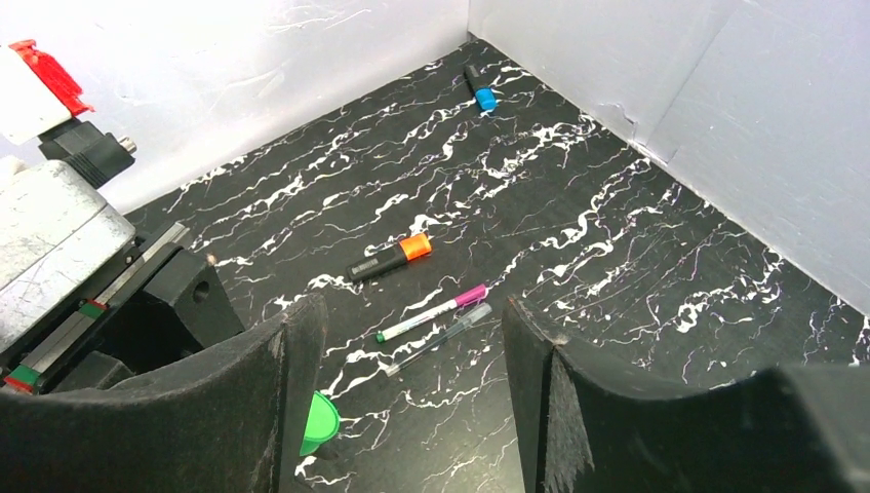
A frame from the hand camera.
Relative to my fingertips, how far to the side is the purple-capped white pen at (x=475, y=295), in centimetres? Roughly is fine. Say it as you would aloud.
Right by six centimetres.

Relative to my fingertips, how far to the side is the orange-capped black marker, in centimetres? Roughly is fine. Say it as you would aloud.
Left by two centimetres.

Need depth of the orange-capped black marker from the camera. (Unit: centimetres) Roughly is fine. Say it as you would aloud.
Fifty-five centimetres.

